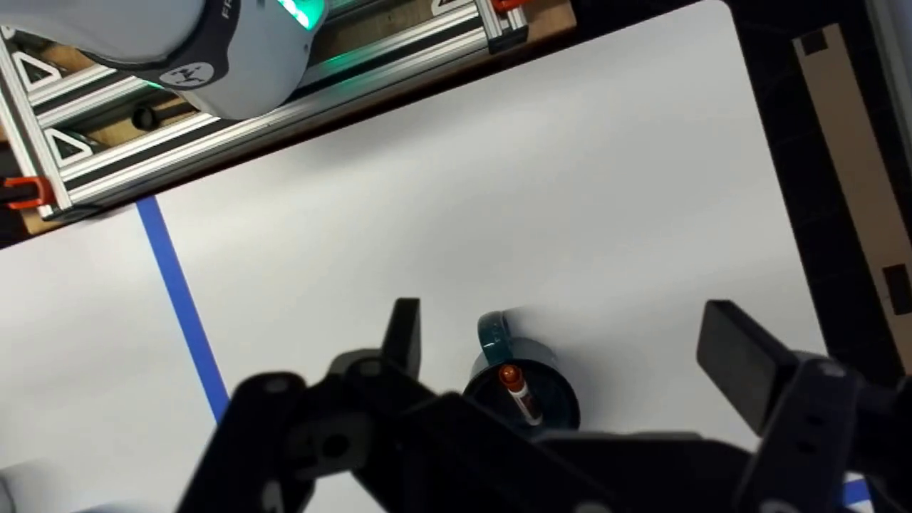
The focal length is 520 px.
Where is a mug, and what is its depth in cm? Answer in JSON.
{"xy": [496, 341], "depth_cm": 45.9}
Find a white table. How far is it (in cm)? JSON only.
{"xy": [534, 199], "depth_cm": 51.9}
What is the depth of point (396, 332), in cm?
13.4
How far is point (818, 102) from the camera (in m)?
1.174
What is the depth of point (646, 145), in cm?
50.6
